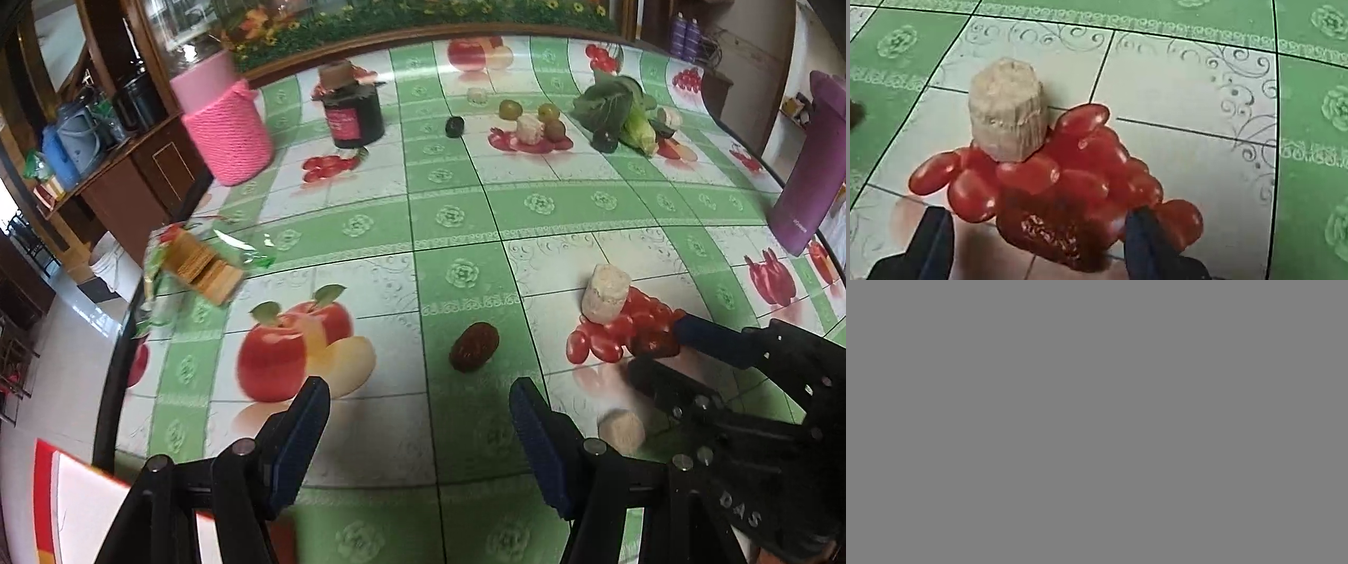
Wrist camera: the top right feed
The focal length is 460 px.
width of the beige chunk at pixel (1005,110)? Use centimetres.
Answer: 2.4 centimetres
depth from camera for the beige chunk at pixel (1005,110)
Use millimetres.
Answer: 135 millimetres
